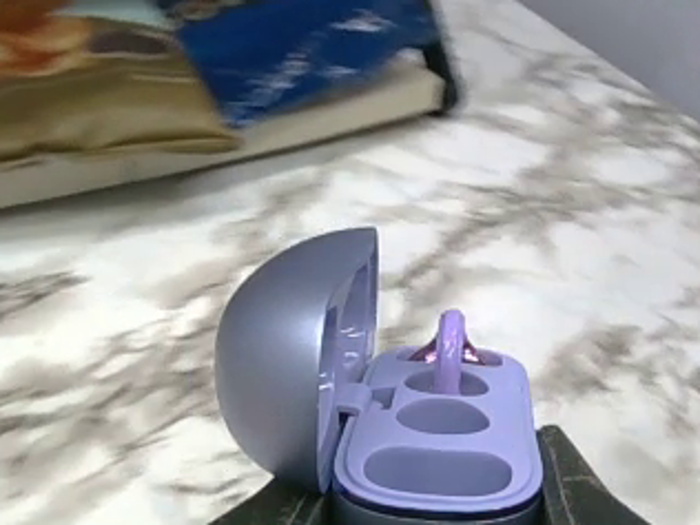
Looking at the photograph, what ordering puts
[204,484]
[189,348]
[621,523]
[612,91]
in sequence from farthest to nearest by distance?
[612,91], [189,348], [204,484], [621,523]

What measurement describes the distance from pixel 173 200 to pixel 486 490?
1.398ft

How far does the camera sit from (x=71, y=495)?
0.351 m

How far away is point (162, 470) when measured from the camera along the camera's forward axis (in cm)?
36.7

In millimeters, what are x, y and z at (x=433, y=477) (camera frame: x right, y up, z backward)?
(11, -27, -109)

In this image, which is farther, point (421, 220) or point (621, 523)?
point (421, 220)

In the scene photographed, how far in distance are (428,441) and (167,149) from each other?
383mm

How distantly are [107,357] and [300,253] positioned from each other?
1.025ft

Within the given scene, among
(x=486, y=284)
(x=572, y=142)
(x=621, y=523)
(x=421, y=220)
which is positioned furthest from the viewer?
(x=572, y=142)

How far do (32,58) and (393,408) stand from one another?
0.422 metres

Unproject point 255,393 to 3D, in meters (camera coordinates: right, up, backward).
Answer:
(-0.011, -0.015, -0.103)

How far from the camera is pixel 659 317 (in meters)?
0.514

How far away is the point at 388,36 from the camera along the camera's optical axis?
55.9cm

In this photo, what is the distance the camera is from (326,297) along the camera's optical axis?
0.107 metres

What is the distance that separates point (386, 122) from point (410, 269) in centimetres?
16.4

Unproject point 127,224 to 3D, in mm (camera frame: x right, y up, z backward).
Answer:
(-117, 19, -489)

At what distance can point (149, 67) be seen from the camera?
49.2 centimetres

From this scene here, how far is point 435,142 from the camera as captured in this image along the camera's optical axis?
2.052 feet

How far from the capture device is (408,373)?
0.447 feet

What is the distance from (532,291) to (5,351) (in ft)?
0.924

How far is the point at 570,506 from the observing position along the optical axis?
0.101 m

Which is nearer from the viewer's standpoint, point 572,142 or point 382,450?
point 382,450

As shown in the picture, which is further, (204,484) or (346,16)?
(346,16)
